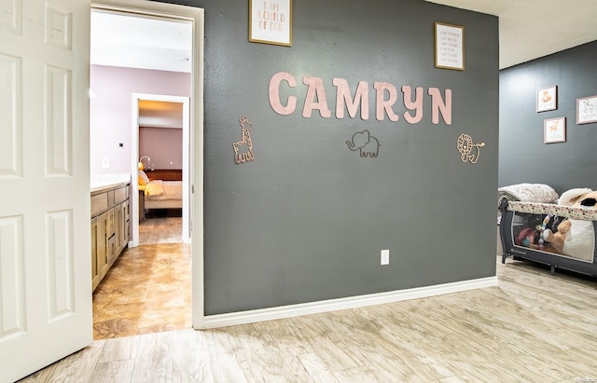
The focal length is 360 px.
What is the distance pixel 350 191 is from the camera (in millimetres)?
2650

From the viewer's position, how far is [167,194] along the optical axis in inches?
290

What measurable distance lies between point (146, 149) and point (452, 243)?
388 inches

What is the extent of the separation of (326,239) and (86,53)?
186 cm

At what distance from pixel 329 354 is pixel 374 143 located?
1.51 meters

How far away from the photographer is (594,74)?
371 centimetres

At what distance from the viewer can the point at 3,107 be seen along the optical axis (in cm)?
164

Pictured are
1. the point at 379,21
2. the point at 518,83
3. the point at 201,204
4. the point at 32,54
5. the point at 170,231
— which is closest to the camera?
the point at 32,54

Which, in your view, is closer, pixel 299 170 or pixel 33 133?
pixel 33 133

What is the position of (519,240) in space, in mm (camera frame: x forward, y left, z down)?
(3850, -2361, 529)

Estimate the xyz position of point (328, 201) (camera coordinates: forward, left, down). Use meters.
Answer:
(2.59, -0.22, 0.07)

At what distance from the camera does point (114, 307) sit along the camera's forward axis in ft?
8.79

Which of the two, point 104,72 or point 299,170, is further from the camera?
point 104,72

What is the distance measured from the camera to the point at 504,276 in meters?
3.52

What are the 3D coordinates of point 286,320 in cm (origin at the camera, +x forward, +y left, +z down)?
(244, 8, 87)

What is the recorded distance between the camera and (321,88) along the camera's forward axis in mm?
2543

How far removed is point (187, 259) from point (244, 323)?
2.01 m

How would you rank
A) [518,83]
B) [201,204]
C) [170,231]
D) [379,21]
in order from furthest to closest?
[170,231], [518,83], [379,21], [201,204]

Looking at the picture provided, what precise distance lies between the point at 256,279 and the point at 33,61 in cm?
172

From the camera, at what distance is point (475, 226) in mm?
3115

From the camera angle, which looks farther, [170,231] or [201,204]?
[170,231]

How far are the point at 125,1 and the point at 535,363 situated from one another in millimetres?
3026

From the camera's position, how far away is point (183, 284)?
3.27 metres
